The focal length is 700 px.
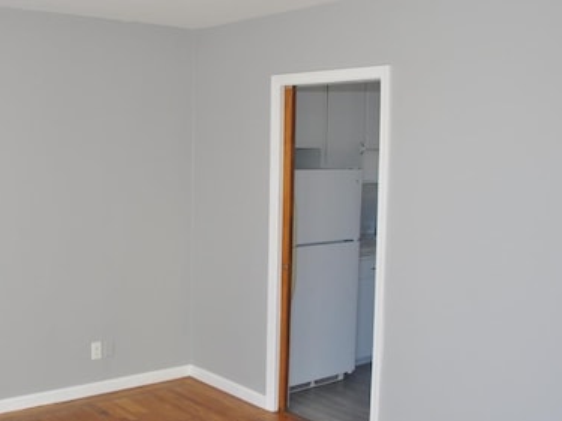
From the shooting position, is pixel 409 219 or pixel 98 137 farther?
pixel 98 137

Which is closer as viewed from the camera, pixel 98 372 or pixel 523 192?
pixel 523 192

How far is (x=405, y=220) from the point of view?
382cm

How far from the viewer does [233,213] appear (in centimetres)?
493

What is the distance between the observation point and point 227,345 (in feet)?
16.4

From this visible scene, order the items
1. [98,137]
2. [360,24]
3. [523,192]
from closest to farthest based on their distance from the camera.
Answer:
[523,192]
[360,24]
[98,137]

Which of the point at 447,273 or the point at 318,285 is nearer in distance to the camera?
the point at 447,273

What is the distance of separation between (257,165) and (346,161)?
1188mm

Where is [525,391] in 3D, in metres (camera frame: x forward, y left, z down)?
(3.33, -1.13, 0.85)

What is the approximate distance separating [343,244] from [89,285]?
1.89 m

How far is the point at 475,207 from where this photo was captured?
11.5 ft

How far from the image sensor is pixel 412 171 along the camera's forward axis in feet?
12.4

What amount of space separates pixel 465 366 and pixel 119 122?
9.09 ft

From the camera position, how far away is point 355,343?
18.2 feet

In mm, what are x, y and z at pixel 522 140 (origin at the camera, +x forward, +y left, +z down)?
(3318, -1109, -324)

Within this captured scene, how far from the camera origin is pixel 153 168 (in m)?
5.03

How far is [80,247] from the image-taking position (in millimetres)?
4703

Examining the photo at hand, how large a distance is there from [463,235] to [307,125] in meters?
2.03

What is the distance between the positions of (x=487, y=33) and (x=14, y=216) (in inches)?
117

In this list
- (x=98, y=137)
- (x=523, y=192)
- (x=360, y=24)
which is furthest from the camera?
(x=98, y=137)

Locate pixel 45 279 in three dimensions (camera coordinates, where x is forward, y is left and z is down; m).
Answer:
(4.55, 1.56, 0.46)

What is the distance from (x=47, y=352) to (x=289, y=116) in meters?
2.25

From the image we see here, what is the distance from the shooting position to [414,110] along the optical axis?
375cm
